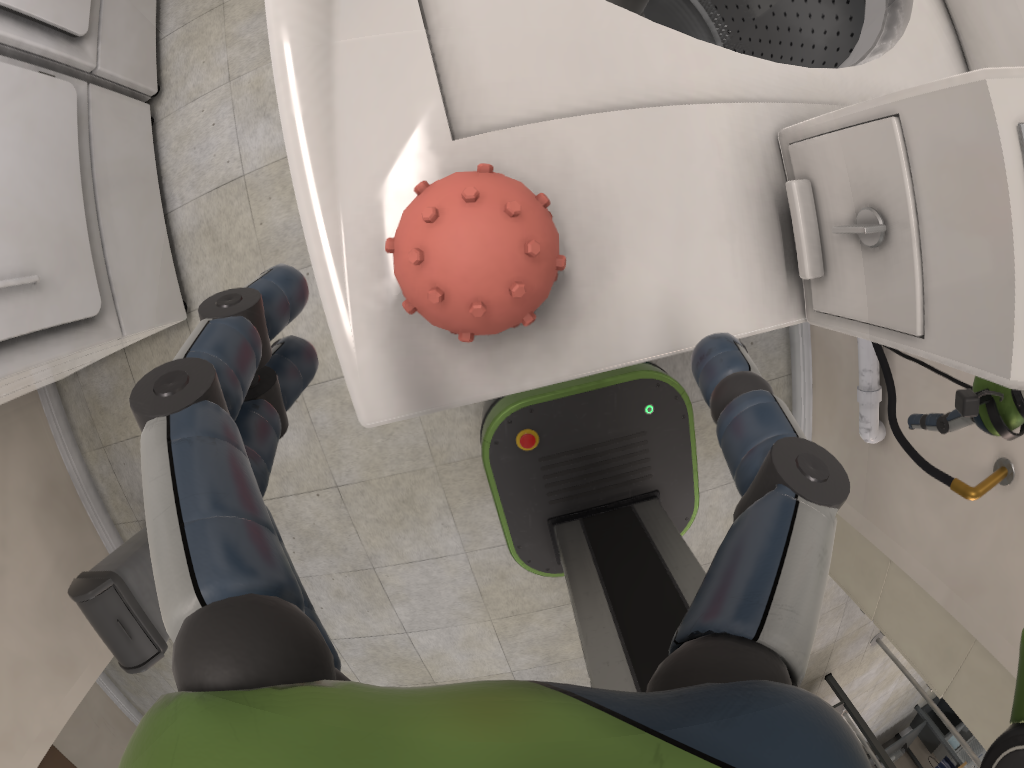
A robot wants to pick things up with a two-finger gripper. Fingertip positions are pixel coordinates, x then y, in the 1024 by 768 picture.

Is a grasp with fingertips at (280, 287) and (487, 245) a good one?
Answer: No

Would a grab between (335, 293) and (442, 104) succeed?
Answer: No

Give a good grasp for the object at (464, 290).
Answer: [[417, 344], [538, 162]]

